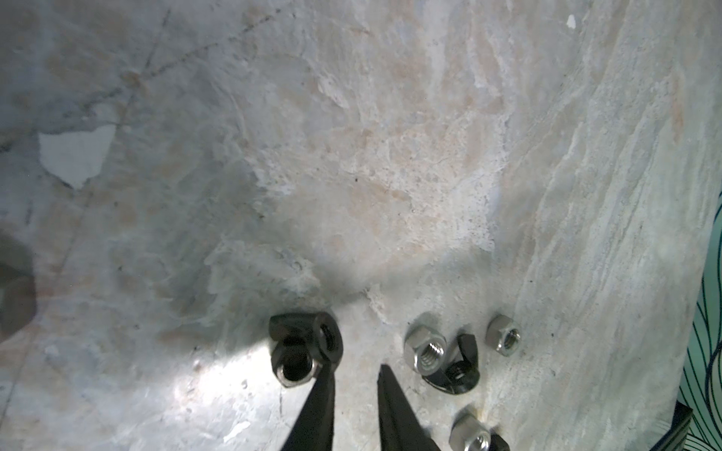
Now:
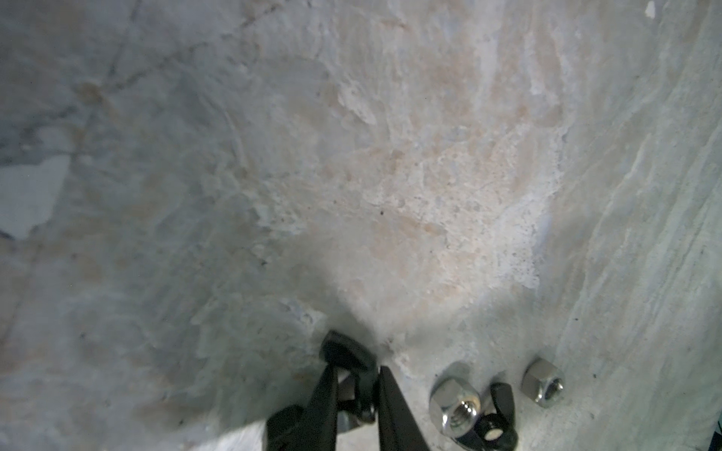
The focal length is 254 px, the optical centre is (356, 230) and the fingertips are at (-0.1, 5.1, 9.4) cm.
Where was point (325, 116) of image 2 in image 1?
[308, 101]
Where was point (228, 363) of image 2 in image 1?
[233, 300]
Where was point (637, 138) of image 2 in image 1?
[570, 125]
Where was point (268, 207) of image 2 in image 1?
[264, 171]
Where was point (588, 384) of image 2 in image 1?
[547, 342]
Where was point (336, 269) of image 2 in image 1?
[320, 225]
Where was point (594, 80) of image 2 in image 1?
[528, 77]
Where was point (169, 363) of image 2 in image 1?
[186, 296]
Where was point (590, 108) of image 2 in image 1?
[527, 99]
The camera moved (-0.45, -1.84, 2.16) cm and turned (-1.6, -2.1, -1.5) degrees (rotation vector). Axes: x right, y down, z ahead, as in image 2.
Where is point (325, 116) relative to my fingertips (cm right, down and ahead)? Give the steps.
In image 1: (308, 101)
Lens distortion: small, but non-square pixels can throw off triangulation
Depth by eye: about 7.8 cm
Right of the camera: about -1.0 cm
Down from the camera: about -3.3 cm
Offset = (right, down, depth) - fingertips = (-1.0, -3.3, 7.8) - (-0.1, 5.1, 9.4) = (-0.9, -8.4, -1.6) cm
Is that point where the fingertips would close? no
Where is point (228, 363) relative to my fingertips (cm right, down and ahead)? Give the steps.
In image 1: (233, 300)
Lens distortion: small
Corrected for the turn = (233, 300) rotated by (1.6, 2.1, 1.5) degrees = (243, 288)
Disparity in y = 288 - 363 = -75 px
Pixels from centre = 288 - 230 = 58 px
Depth = (focal length * move down - pixels from centre * move ahead) / disparity = (254 * (-1.84) - 58 * 2.16) / (-75) = (-467.36 - 125.28) / (-75) = -592.64 / (-75) = 7.9 cm
Right of the camera: about -4.0 cm
Down from the camera: about 3.9 cm
Offset = (right, down, depth) - fingertips = (-4.0, 3.9, 7.9) - (-0.1, 5.1, 9.4) = (-3.9, -1.2, -1.5) cm
Is that point where the fingertips would close? maybe
